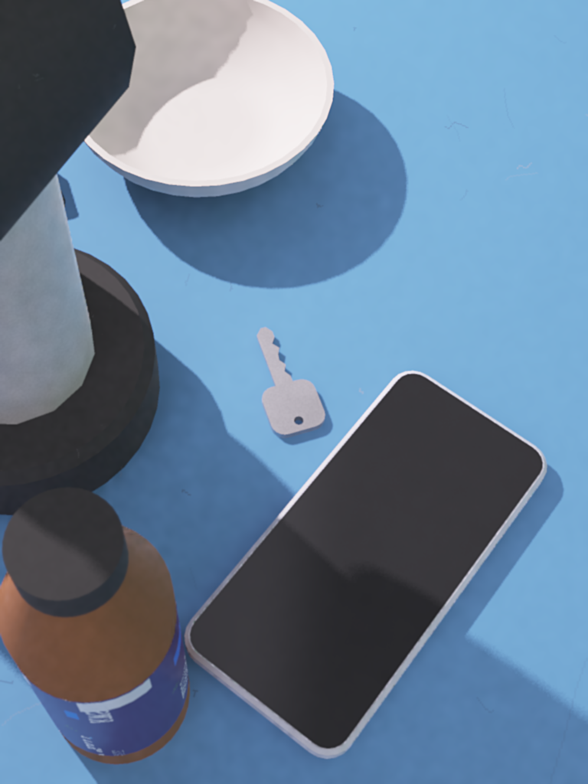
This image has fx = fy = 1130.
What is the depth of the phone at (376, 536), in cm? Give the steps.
Real size: about 15.1 cm
Opposite edges: (253, 706), (471, 405)
Size in pixels = sqrt((471 - 253)^2 + (706 - 405)^2) = 372 px
Distance from the camera = focal length * real size / size in pixels = 1130 * 15.1 / 372 = 45.9 cm
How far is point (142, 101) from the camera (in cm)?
54.3
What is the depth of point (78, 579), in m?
0.28
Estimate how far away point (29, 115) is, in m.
0.30
